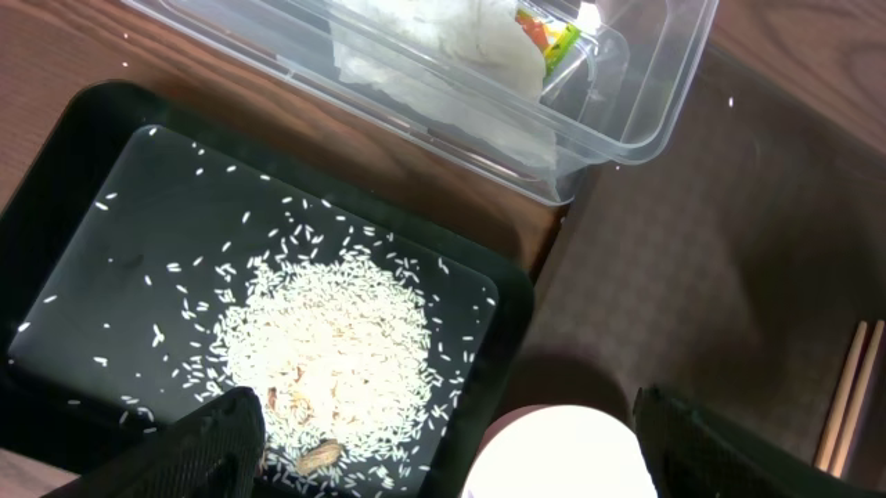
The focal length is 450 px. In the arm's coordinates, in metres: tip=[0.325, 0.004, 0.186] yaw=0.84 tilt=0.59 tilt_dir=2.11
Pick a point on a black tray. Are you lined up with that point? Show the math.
Black tray: pixel (72, 436)
Going straight down, the gripper lands at: (383, 334)
Gap right in the picture ≈ -0.168 m
Gap up in the picture ≈ -0.054 m
Picture right, in the arm's axes = (cos(yaw), sin(yaw)) = (cos(0.84), sin(0.84)) = (0.667, 0.745)
Picture up, in the arm's axes = (-sin(yaw), cos(yaw)) = (-0.745, 0.667)
Move = gap right × picture right + gap up × picture up = -0.168 × (0.667, 0.745) + (-0.054) × (-0.745, 0.667) = (-0.072, -0.161) m
New position = tip + move = (0.325, 0.004) + (-0.072, -0.161) = (0.253, -0.157) m
Distance to move = √((-0.072)² + (-0.161)²) = 0.176 m
Lined up (within 0.02 m)? 0.176 ≥ 0.02, so no
